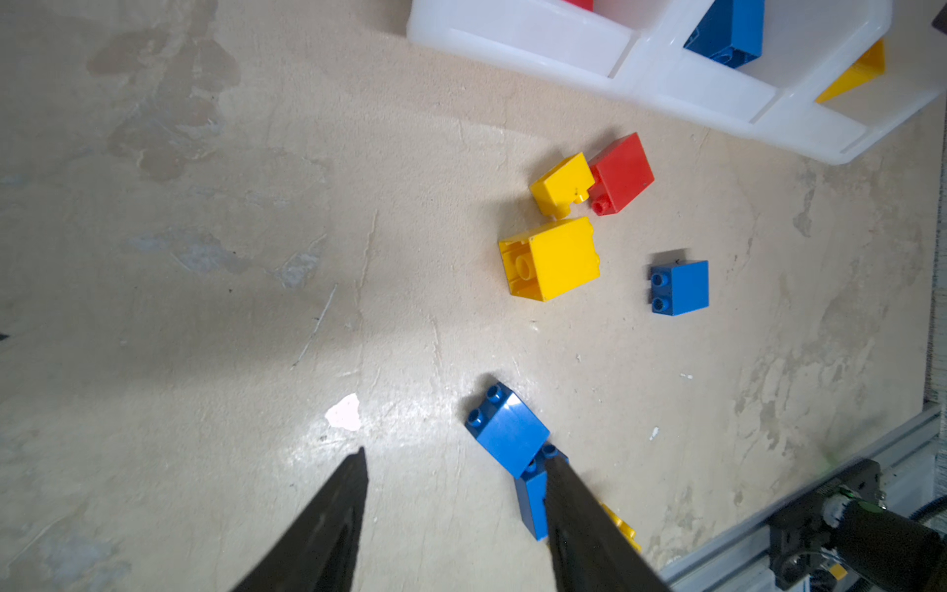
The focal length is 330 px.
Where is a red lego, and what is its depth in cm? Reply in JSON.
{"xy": [619, 167], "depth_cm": 20.1}
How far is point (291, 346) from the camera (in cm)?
15.5
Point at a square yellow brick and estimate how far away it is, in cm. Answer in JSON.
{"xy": [550, 257], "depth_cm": 16.7}
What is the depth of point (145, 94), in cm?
13.0
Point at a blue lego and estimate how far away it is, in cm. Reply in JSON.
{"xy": [504, 426], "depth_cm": 18.3}
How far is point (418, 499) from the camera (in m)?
0.184
